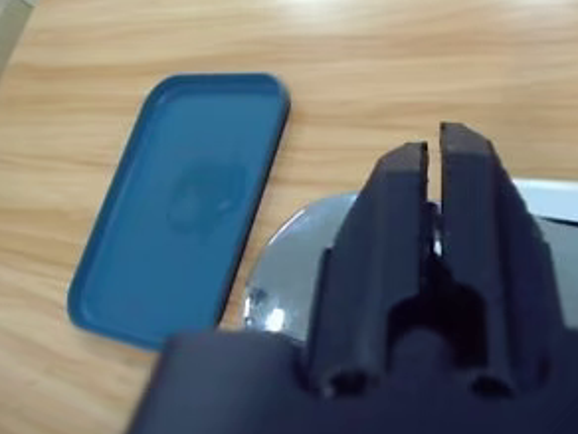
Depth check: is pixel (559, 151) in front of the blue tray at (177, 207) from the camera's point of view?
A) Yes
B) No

A)

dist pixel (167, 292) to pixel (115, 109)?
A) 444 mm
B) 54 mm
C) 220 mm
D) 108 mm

C)

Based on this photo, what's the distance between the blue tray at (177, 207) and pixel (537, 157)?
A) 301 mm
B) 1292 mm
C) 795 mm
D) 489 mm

A)

